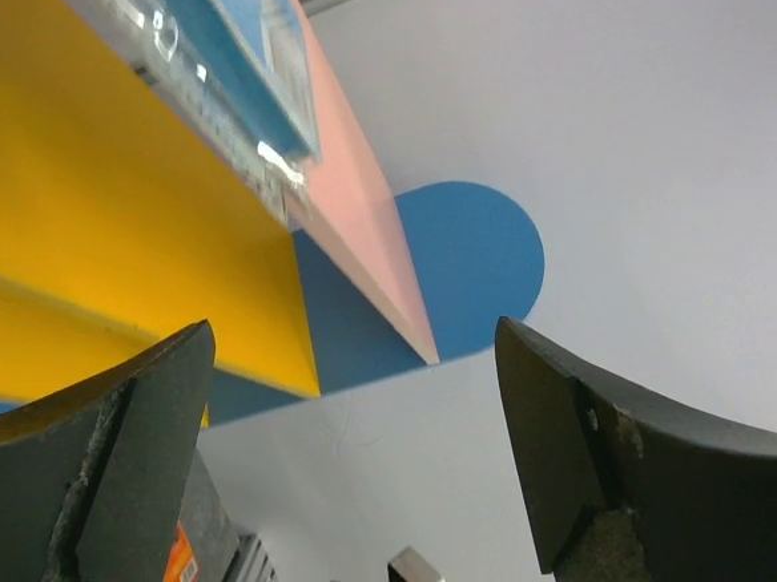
Measure the gap from the fingertips to the blue razor box at pixel column 225, row 4.
(a) 90mm
(b) 43mm
=> (a)
